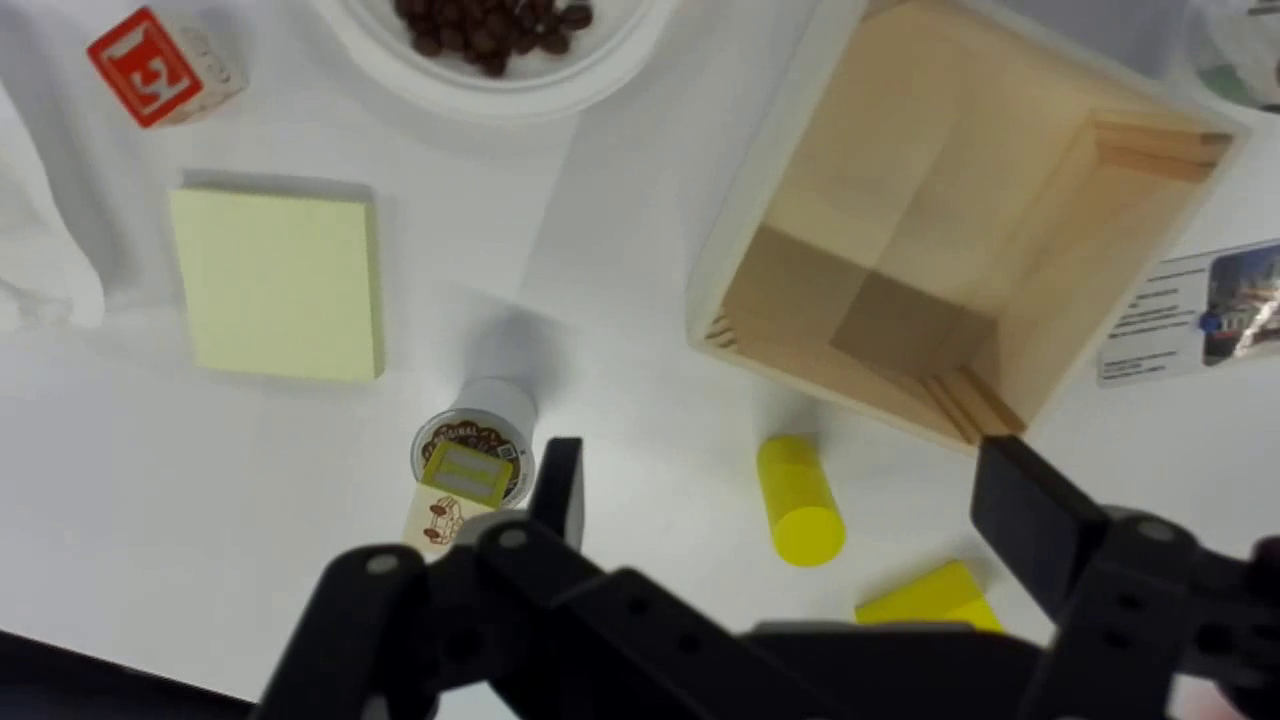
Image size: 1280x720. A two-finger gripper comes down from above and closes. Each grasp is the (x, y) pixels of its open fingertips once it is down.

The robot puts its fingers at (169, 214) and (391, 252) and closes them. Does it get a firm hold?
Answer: Yes

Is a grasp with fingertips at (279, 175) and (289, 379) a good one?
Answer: Yes

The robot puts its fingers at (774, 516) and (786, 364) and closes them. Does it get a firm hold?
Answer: No

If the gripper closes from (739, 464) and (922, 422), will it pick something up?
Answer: No

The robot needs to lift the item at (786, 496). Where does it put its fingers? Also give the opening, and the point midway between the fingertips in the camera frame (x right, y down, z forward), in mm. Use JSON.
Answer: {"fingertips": [[738, 511], [855, 479]], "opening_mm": 51, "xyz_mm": [64, 56, 313]}

